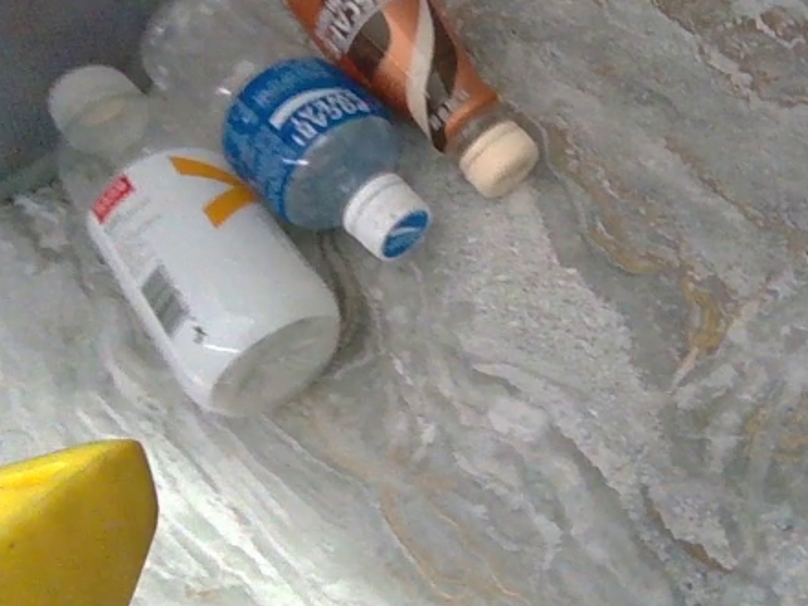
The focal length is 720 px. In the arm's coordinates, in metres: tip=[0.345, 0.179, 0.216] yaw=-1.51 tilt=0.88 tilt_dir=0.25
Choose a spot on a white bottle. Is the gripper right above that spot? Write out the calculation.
White bottle: pixel (234, 307)
Where the gripper would land: (618, 498)
Gap right in the image ≈ -0.129 m
Gap up in the image ≈ 0.067 m
Image right, in the arm's axes = (cos(yaw), sin(yaw)) = (cos(-1.51), sin(-1.51)) = (0.061, -0.998)
Image up, in the arm's axes = (-sin(yaw), cos(yaw)) = (0.998, 0.061)
Move = gap right × image right + gap up × image up = -0.129 × (0.061, -0.998) + 0.067 × (0.998, 0.061) = (0.059, 0.133) m
New position = tip + move = (0.345, 0.179) + (0.059, 0.133) = (0.404, 0.312) m
Distance to move = √(0.059² + 0.133²) = 0.145 m
Lined up (within 0.02 m)? 0.145 ≥ 0.02, so no
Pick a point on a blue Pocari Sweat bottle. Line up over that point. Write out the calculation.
Blue Pocari Sweat bottle: pixel (307, 134)
Where the gripper would land: (618, 498)
Gap right in the image ≈ -0.105 m
Gap up in the image ≈ 0.135 m
Image right, in the arm's axes = (cos(yaw), sin(yaw)) = (cos(-1.51), sin(-1.51)) = (0.061, -0.998)
Image up, in the arm's axes = (-sin(yaw), cos(yaw)) = (0.998, 0.061)
Move = gap right × image right + gap up × image up = -0.105 × (0.061, -0.998) + 0.135 × (0.998, 0.061) = (0.128, 0.113) m
New position = tip + move = (0.345, 0.179) + (0.128, 0.113) = (0.473, 0.292) m
Distance to move = √(0.128² + 0.113²) = 0.171 m
Lined up before moving (within 0.02 m)? 0.171 ≥ 0.02, so no
